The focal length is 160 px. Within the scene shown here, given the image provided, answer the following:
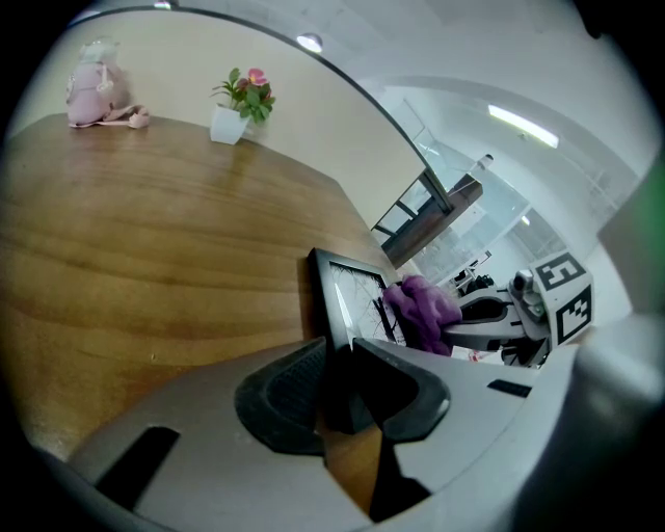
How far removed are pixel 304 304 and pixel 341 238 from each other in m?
0.137

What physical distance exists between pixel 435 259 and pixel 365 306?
3.061 metres

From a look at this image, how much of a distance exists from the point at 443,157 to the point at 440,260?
1977mm

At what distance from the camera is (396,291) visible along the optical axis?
0.578ft

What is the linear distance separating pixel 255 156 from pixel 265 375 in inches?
14.00

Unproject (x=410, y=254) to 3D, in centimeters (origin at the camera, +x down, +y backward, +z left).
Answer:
(-7.4, -119.7, -61.7)

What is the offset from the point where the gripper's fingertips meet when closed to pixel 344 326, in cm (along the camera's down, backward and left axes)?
(-0.3, -0.8, 0.1)

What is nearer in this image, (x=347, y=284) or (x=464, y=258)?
(x=347, y=284)

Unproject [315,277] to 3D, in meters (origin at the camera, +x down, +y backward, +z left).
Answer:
(0.013, -0.139, 0.018)

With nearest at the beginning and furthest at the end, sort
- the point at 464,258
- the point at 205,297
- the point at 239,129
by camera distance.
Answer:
the point at 205,297
the point at 239,129
the point at 464,258

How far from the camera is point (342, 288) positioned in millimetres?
150

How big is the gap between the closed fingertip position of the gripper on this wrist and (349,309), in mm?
30

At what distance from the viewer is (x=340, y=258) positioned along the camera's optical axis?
0.565 feet

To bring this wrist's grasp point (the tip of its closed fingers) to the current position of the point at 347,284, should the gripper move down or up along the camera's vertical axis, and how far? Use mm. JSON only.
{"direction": "up", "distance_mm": 32}

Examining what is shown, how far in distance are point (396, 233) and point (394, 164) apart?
57.4cm

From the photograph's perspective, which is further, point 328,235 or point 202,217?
point 328,235

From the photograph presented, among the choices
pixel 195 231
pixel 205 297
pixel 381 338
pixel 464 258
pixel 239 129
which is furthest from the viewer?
pixel 464 258

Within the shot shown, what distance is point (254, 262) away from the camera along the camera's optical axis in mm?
121

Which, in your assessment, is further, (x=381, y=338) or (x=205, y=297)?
(x=381, y=338)

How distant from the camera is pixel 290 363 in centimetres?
6.6

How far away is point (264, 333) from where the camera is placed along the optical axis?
0.302ft

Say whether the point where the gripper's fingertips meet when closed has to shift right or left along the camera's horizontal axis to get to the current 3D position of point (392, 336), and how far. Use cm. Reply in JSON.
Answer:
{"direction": "right", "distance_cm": 5.0}

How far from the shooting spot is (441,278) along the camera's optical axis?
2489mm

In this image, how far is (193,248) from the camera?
0.094 m

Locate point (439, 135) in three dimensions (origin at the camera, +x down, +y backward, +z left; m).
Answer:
(-2.428, -2.138, -1.973)

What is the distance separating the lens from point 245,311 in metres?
0.094

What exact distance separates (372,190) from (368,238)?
338 millimetres
